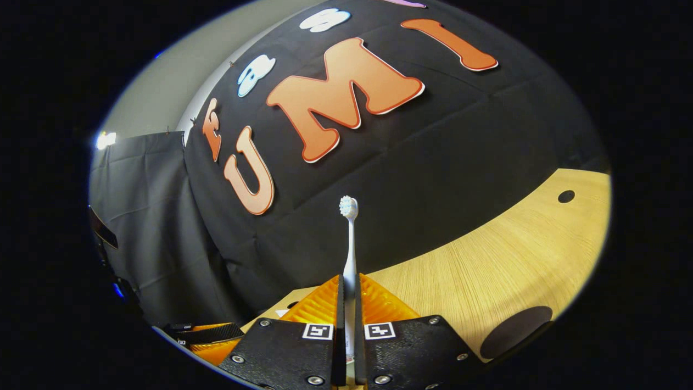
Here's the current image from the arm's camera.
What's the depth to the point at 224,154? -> The point at 224,154 sits about 635 mm away.
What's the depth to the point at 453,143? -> The point at 453,143 sits about 341 mm away.
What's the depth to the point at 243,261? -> The point at 243,261 sits about 733 mm away.
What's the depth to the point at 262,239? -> The point at 262,239 sits about 657 mm away.
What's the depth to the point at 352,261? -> The point at 352,261 sits about 146 mm away.
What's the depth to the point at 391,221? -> The point at 391,221 sits about 457 mm away.
